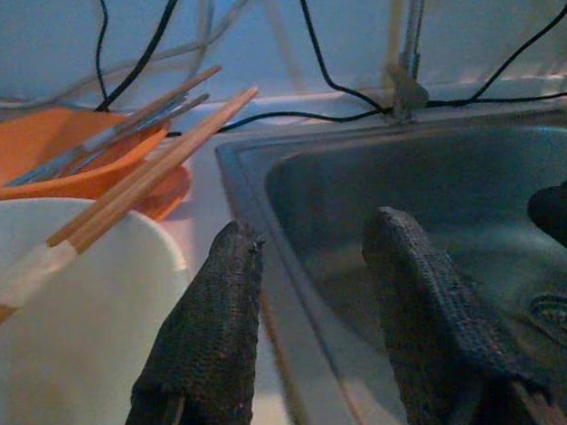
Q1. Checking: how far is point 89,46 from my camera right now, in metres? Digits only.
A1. 0.392

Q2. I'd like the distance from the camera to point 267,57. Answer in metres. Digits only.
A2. 0.465

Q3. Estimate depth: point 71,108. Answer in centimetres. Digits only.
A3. 41.0

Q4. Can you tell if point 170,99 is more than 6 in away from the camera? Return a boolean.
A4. true

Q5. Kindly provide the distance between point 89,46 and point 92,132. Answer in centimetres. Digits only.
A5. 12.8

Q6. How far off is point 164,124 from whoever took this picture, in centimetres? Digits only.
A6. 30.1

